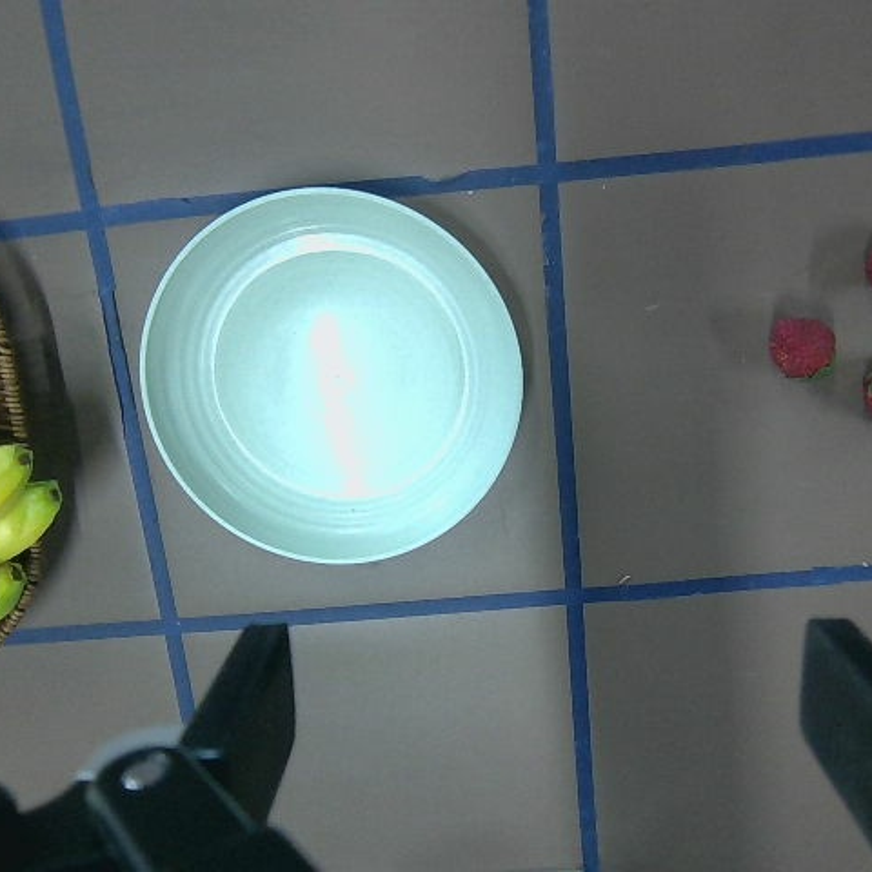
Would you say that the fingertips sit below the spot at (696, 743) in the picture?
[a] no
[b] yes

a

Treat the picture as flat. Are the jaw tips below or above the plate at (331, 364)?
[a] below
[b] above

a

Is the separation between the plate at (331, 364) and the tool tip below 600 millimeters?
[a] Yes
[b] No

a

